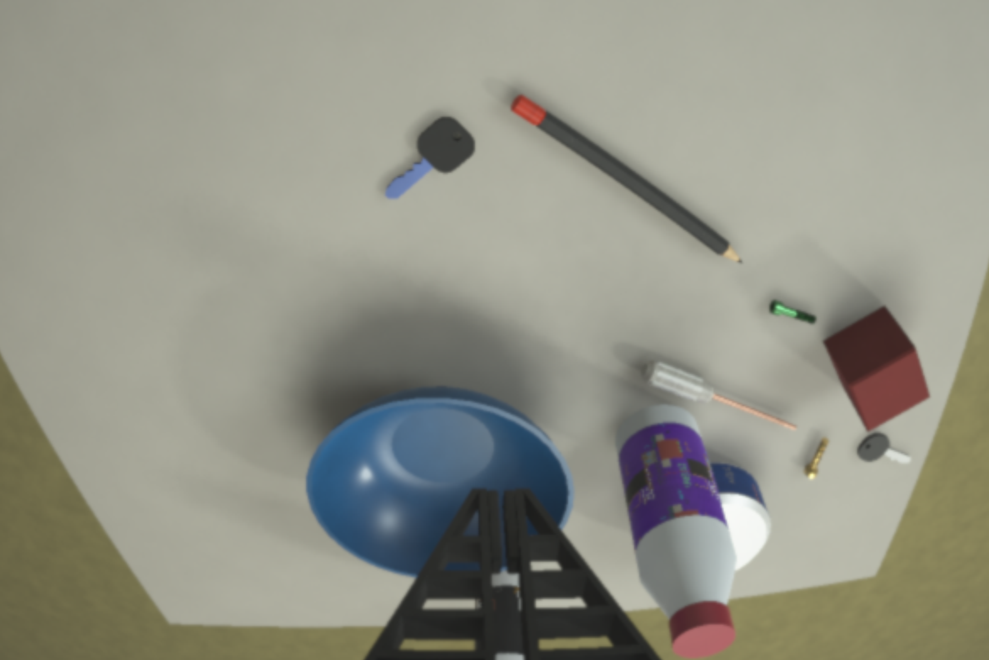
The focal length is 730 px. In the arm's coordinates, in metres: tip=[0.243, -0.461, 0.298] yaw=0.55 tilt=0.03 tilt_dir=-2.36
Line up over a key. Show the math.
Key: at (435, 153)
Where the gripper would land: (488, 116)
Gap right in the picture ≈ -0.023 m
Gap up in the picture ≈ -0.016 m
Picture right, in the arm's axes = (cos(yaw), sin(yaw)) = (cos(0.55), sin(0.55)) = (0.853, 0.523)
Picture up, in the arm's axes = (-sin(yaw), cos(yaw)) = (-0.523, 0.853)
Move = gap right · picture right + gap up · picture up = -0.023 · (0.853, 0.523) + (-0.016) · (-0.523, 0.853) = (-0.011, -0.026) m
Target = tip + move = (0.243, -0.461) + (-0.011, -0.026) = (0.232, -0.487) m
Distance to move = √((-0.011)² + (-0.026)²) = 0.028 m
Lined up before the move (within 0.02 m)? 0.028 ≥ 0.02, so no
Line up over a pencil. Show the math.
Pencil: at (621, 175)
Where the gripper would land: (488, 116)
Gap right in the picture ≈ 0.060 m
Gap up in the picture ≈ -0.021 m
Picture right, in the arm's axes = (cos(yaw), sin(yaw)) = (cos(0.55), sin(0.55)) = (0.853, 0.523)
Picture up, in the arm's axes = (-sin(yaw), cos(yaw)) = (-0.523, 0.853)
Move = gap right · picture right + gap up · picture up = 0.060 · (0.853, 0.523) + (-0.021) · (-0.523, 0.853) = (0.062, 0.013) m
Target = tip + move = (0.243, -0.461) + (0.062, 0.013) = (0.305, -0.448) m
Distance to move = √(0.062² + 0.013²) = 0.063 m
Lined up before the move (within 0.02 m)? 0.063 ≥ 0.02, so no
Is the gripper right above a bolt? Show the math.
Bolt: at (790, 312)
Where the gripper would land: (488, 116)
Gap right in the picture ≈ 0.162 m
Gap up in the picture ≈ -0.090 m
Picture right, in the arm's axes = (cos(yaw), sin(yaw)) = (cos(0.55), sin(0.55)) = (0.853, 0.523)
Picture up, in the arm's axes = (-sin(yaw), cos(yaw)) = (-0.523, 0.853)
Move = gap right · picture right + gap up · picture up = 0.162 · (0.853, 0.523) + (-0.090) · (-0.523, 0.853) = (0.185, 0.008) m
Target = tip + move = (0.243, -0.461) + (0.185, 0.008) = (0.428, -0.453) m
Distance to move = √(0.185² + 0.008²) = 0.185 m
Lined up (within 0.02 m)? 0.185 ≥ 0.02, so no
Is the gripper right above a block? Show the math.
Block: at (878, 368)
Where the gripper would land: (488, 116)
Gap right in the picture ≈ 0.204 m
Gap up in the picture ≈ -0.099 m
Picture right, in the arm's axes = (cos(yaw), sin(yaw)) = (cos(0.55), sin(0.55)) = (0.853, 0.523)
Picture up, in the arm's axes = (-sin(yaw), cos(yaw)) = (-0.523, 0.853)
Move = gap right · picture right + gap up · picture up = 0.204 · (0.853, 0.523) + (-0.099) · (-0.523, 0.853) = (0.226, 0.022) m
Target = tip + move = (0.243, -0.461) + (0.226, 0.022) = (0.469, -0.439) m
Distance to move = √(0.226² + 0.022²) = 0.227 m
Lined up (within 0.02 m)? 0.227 ≥ 0.02, so no
